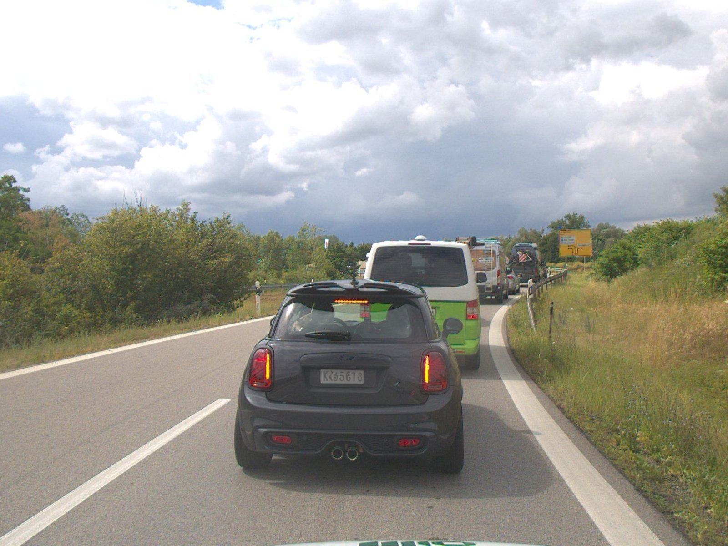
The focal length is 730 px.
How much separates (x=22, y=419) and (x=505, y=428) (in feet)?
16.0

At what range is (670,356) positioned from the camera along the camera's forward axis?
13812mm

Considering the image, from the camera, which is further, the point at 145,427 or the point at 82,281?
the point at 82,281

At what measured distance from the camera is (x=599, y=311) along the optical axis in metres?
22.3

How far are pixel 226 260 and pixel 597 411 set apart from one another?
24.1m

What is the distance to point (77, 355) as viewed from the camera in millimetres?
13065

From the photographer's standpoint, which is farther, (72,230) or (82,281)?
(72,230)

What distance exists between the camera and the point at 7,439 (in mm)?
6647

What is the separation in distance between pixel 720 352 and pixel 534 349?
3.09 meters

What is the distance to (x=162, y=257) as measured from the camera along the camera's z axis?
3015 centimetres

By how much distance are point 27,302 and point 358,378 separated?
19316mm

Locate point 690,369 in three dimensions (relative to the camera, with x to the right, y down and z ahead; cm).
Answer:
(532, 150, 1189)

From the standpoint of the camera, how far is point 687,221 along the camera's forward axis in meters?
61.4

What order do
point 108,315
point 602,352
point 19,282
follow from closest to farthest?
point 602,352 → point 19,282 → point 108,315

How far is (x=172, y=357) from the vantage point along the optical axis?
13012 millimetres

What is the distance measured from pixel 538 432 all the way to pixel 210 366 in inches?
244

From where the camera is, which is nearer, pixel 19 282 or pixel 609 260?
pixel 19 282

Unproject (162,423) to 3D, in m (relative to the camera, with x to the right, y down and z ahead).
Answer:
(-1.99, 1.41, 7.29)

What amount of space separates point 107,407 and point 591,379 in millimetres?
6054

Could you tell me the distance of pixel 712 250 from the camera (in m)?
24.7

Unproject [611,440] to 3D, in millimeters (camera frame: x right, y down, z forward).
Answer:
(2286, 1474, 6758)

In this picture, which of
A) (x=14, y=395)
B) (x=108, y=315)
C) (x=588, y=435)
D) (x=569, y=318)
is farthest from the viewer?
(x=108, y=315)

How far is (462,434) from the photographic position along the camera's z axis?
17.0ft
